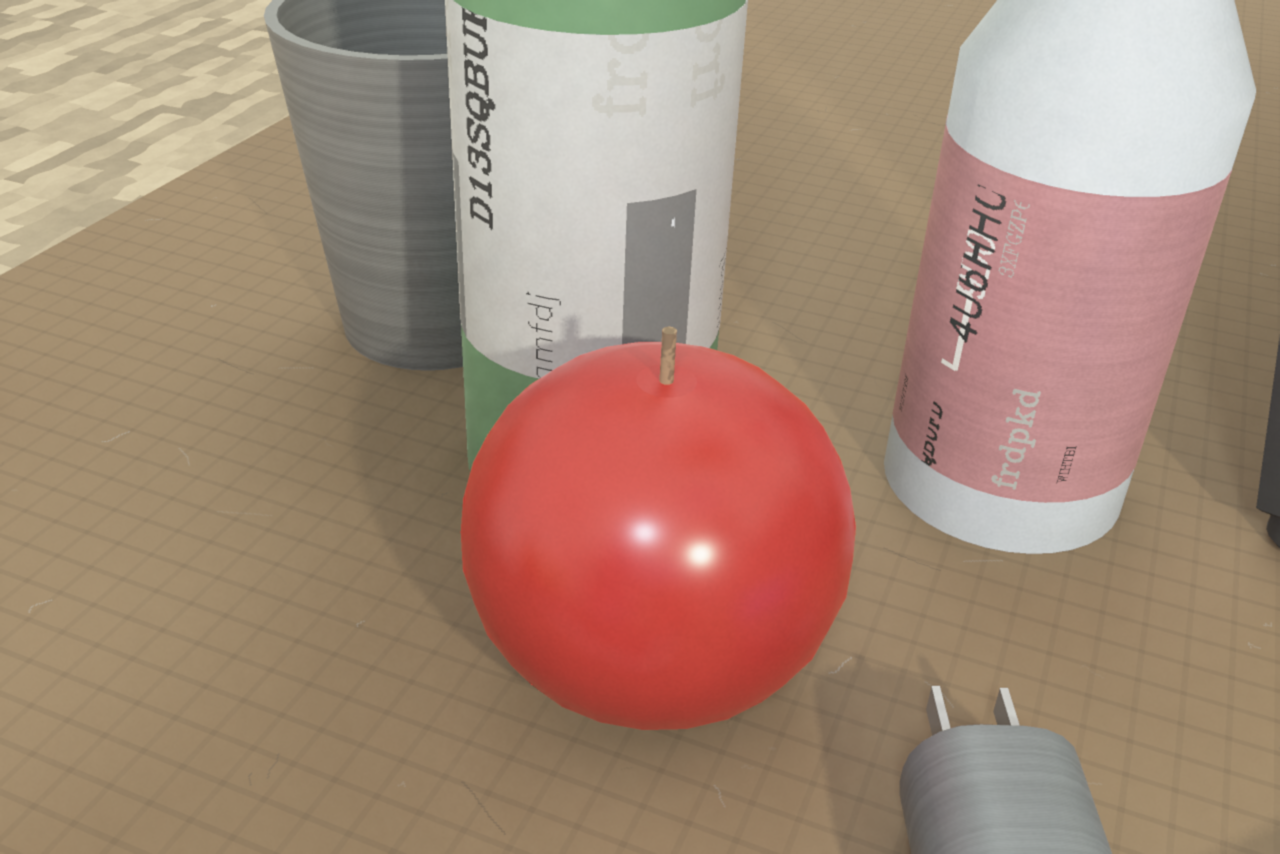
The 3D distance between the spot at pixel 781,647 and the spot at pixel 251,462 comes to 15.4 cm.
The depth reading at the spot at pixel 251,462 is 31.1 cm.
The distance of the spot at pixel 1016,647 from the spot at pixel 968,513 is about 3.6 cm.
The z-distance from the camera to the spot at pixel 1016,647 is 26.9 cm.
